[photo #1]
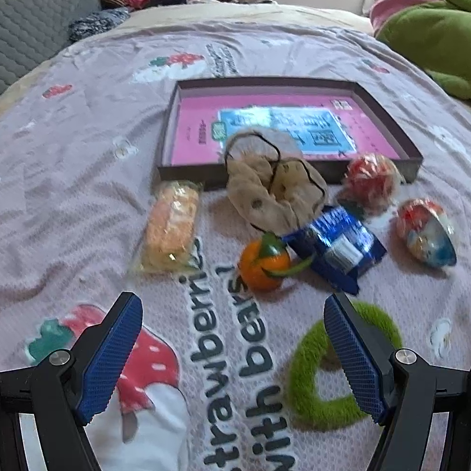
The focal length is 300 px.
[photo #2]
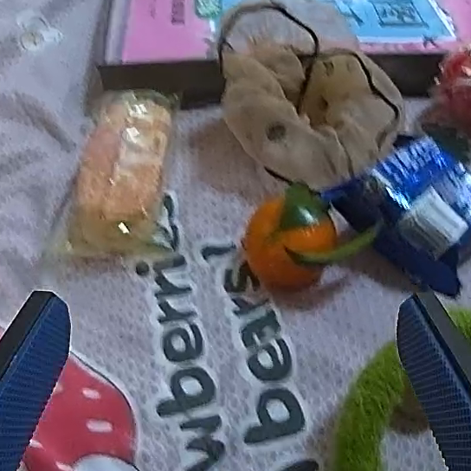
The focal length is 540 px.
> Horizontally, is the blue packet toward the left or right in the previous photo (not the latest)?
right
